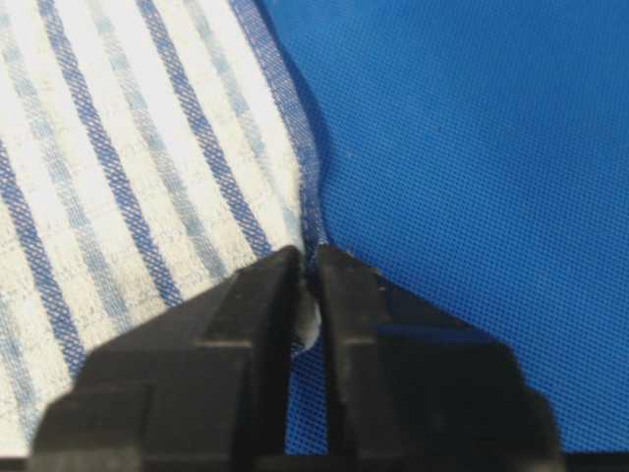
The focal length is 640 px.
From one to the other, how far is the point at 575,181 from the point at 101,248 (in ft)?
0.43

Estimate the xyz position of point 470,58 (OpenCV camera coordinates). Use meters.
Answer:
(0.046, -0.054, 0.184)

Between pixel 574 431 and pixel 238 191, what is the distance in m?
0.11

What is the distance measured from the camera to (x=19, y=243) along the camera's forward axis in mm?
170

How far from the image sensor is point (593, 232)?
0.17 metres

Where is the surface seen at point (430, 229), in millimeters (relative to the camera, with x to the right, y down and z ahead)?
(32, -4, 168)

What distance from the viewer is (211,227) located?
0.17 meters

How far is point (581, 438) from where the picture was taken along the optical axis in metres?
0.16

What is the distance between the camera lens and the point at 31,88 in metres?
0.18

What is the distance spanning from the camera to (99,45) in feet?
0.60

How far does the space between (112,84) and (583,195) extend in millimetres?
135

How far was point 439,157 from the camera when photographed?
0.571ft

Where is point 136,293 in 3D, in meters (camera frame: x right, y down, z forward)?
(-0.046, 0.013, 0.169)

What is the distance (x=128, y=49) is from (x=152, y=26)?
1.0 centimetres

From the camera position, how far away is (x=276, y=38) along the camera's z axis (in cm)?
18.7

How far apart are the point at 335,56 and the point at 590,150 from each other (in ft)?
0.25

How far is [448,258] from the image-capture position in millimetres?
166

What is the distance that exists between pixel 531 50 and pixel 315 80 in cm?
6.4
